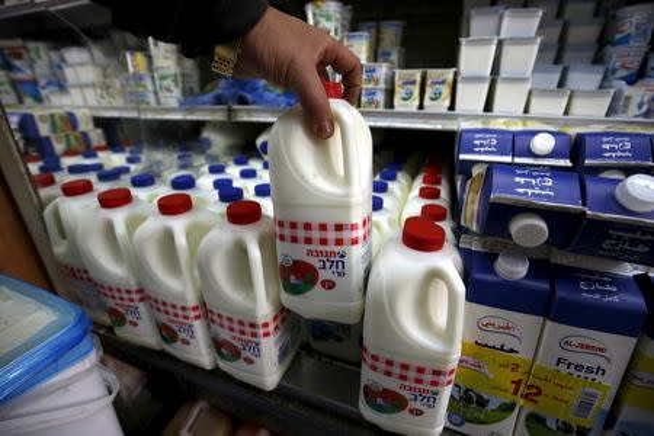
What's nearer the camera in this picture, the white plastic tub @ (589,102) or point (297,265)?
A) point (297,265)
B) the white plastic tub @ (589,102)
-> A
Camera-to-dairy product package @ (523,205) range?
A) 0.084 m
B) 0.180 m
C) 0.039 m
D) 0.384 m
-> D
What's nearer the camera in this picture, point (539,345) or point (3,186)?
A) point (3,186)
B) point (539,345)
-> B
